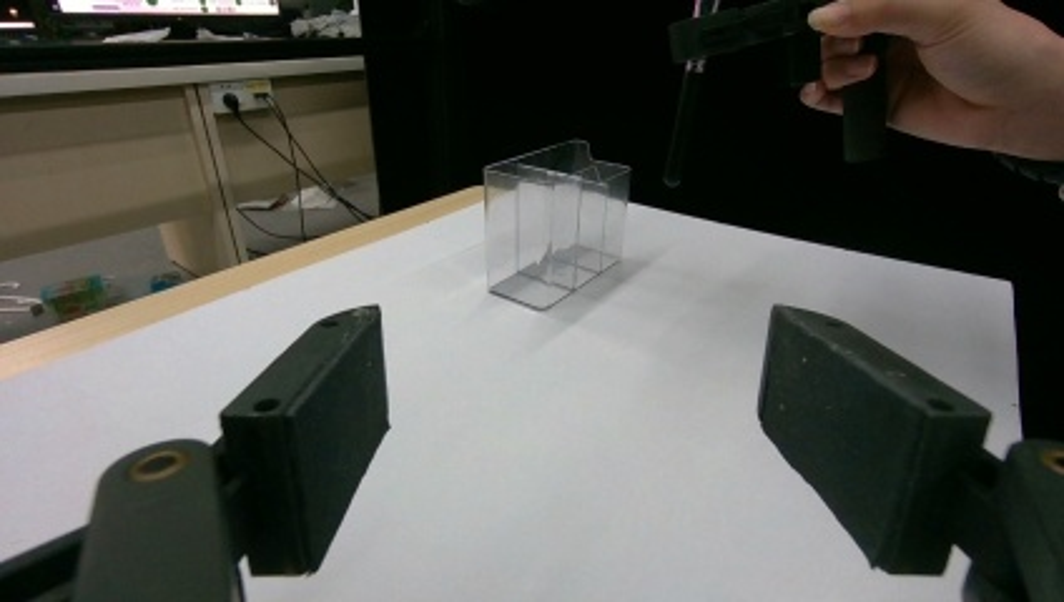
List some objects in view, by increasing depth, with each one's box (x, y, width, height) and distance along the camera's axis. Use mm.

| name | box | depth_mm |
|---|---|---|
| clear plastic organizer | [484, 140, 146, 169] | 385 |
| white power outlet | [208, 80, 63, 35] | 1508 |

